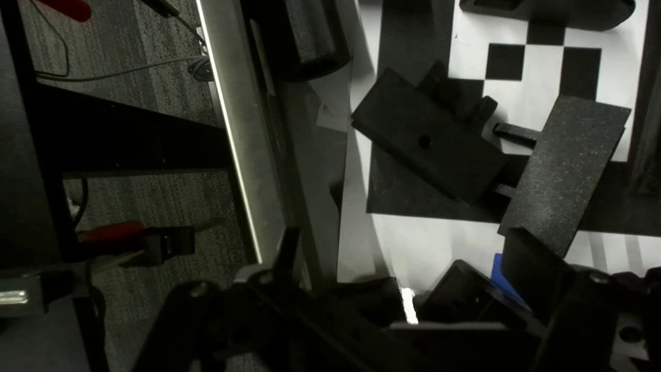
Query: Tell which is farther away: pixel x=74, y=318 or pixel x=513, y=269.
Result: pixel x=74, y=318
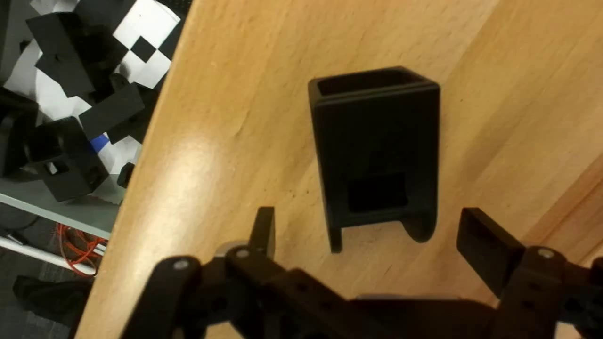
Query: Tell which is farther away: pixel x=256, y=76 or pixel x=420, y=268.
Result: pixel x=420, y=268
